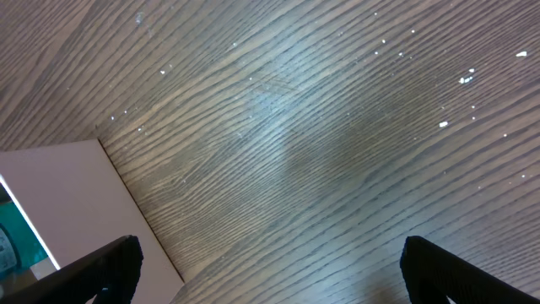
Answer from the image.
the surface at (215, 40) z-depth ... 25.5 cm.
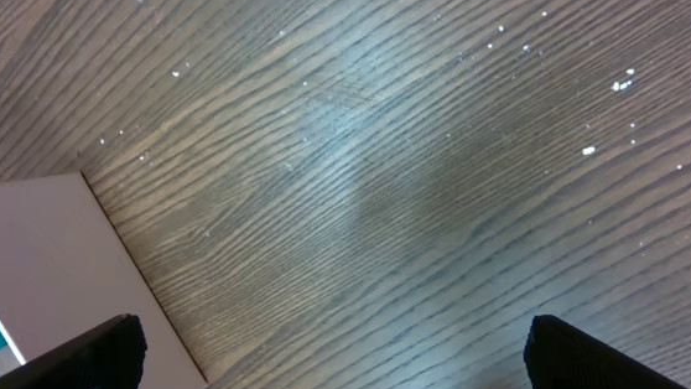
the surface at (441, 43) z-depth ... 23.7 cm.
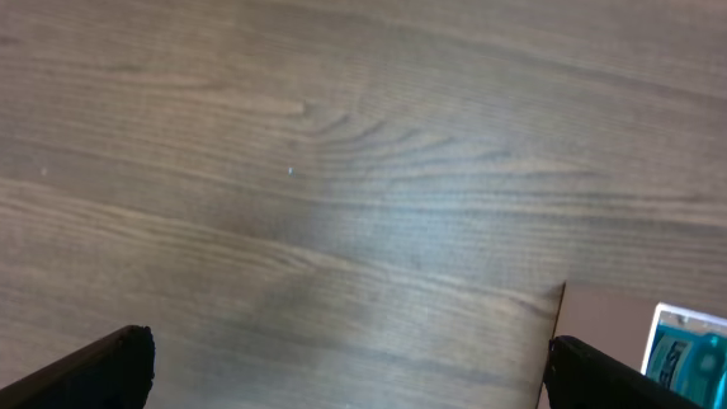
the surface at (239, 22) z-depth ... 35.6 cm.
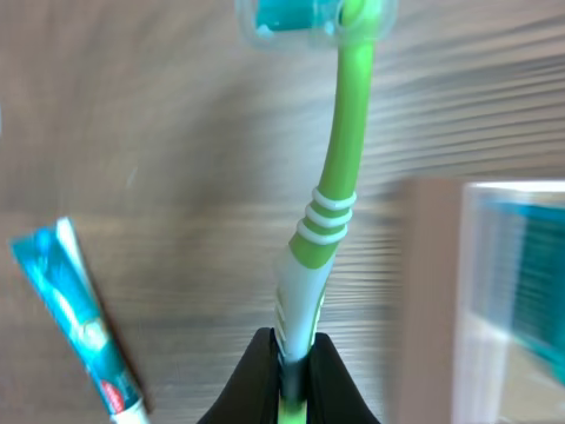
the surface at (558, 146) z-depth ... 24.9 cm.
